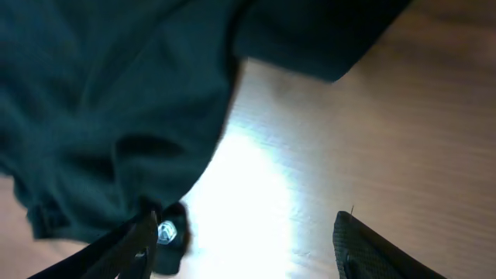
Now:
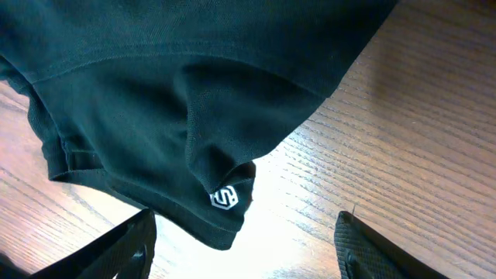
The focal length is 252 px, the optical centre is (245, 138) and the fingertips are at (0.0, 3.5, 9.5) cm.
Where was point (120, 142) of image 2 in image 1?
[81, 202]
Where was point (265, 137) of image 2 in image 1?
[179, 184]
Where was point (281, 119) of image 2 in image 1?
[186, 169]
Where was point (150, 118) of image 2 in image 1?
[97, 183]
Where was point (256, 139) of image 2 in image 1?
[172, 186]
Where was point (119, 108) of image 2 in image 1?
[76, 178]
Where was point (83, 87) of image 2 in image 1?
[50, 166]
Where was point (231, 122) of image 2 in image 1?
[151, 177]
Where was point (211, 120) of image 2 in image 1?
[137, 177]
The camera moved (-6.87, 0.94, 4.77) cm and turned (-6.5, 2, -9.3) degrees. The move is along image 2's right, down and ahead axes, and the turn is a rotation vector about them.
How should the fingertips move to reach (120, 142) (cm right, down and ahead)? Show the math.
Match in image 1: (81, 202)
Lens distortion: small
Without the rotation = (81, 202) rotated by (6.5, -2, 9.3) degrees = (65, 146)
Shift in x = 65 - 120 = -55 px
Pixels from centre = 65 - 245 = -180 px
Depth = (focal length · move right - pixels from centre · move ahead) / shift = (252 · (-6.87) - (-180) · 4.77) / (-55) = (-1731.24 - (-858.6)) / (-55) = -872.64 / (-55) = 15.9 cm
Right of the camera = (x - centre x) · depth / focal length = (120 - 245) · 15.9 / 252 = -7.9 cm
Down from the camera = (y - centre y) · depth / focal length = (142 - 138) · 15.9 / 252 = 0.3 cm
Offset = (right, down, depth) - fingertips = (-7.9, 0.3, 15.9) - (0.0, 3.5, 9.5) = (-7.9, -3.2, 6.4) cm
If I closed now, would that point be between the fingertips? no
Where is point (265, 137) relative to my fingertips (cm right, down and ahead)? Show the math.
Match in image 1: (179, 184)
Lens distortion: small
Without the rotation = (179, 184) rotated by (6.5, -2, 9.3) degrees = (166, 143)
Shift in x = 166 - 265 = -99 px
Pixels from centre = 166 - 245 = -79 px
Depth = (focal length · move right - pixels from centre · move ahead) / shift = (252 · (-6.87) - (-79) · 4.77) / (-99) = (-1731.24 - (-376.83)) / (-99) = -1354.41 / (-99) = 13.7 cm
Right of the camera = (x - centre x) · depth / focal length = (265 - 245) · 13.7 / 252 = 1.1 cm
Down from the camera = (y - centre y) · depth / focal length = (137 - 138) · 13.7 / 252 = -0.1 cm
Offset = (right, down, depth) - fingertips = (1.1, -0.1, 13.7) - (0.0, 3.5, 9.5) = (1.1, -3.6, 4.2) cm
If I closed now, would that point be between the fingertips? no
